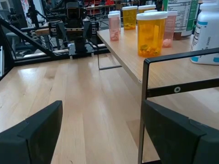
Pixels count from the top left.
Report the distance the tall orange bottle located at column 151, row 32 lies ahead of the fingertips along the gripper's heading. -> 14.0cm
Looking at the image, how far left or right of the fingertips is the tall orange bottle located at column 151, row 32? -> 8.1cm right
